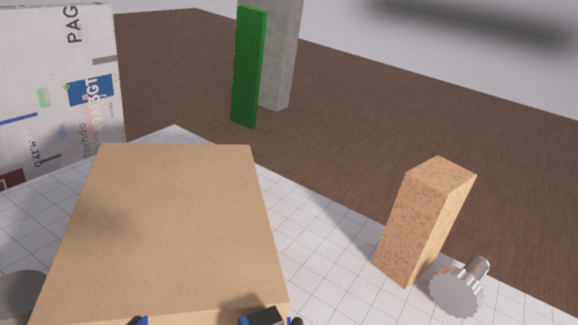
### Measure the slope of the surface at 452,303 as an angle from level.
90°

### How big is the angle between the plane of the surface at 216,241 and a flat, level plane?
0°

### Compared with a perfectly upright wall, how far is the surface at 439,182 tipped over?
90°

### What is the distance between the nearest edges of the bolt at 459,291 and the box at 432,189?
1.5 cm

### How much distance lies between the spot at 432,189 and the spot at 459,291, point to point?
10.5 cm

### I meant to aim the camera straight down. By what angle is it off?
59°

